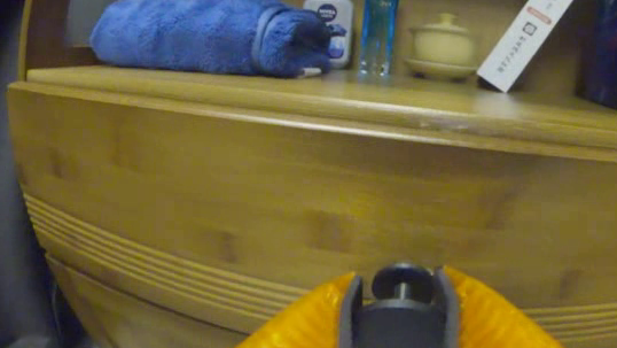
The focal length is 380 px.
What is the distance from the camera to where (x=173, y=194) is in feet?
0.524

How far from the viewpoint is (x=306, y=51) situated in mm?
258

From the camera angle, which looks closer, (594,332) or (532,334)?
(532,334)

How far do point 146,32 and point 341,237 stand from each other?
0.198 meters

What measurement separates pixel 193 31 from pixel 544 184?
21.6 centimetres

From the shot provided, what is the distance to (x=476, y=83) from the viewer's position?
0.346 meters

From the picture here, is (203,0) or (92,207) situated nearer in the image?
(92,207)

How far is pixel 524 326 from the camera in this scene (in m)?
0.089

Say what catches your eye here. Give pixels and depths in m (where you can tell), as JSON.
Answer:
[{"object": "towel", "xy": [211, 35], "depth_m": 0.212}, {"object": "countertop", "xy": [463, 108]}, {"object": "drawer", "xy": [395, 211], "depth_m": 0.137}]

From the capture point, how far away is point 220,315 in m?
0.172

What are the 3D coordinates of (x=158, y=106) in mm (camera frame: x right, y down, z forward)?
(-67, -31, 154)

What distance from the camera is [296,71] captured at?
0.241 m

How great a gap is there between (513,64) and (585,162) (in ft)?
0.655

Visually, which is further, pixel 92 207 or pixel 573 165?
pixel 92 207

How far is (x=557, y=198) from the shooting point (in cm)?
12.0

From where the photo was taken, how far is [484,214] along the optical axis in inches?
5.08

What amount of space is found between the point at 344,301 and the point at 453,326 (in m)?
0.038

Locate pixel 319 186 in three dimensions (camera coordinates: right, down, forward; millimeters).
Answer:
(4, 6, 142)
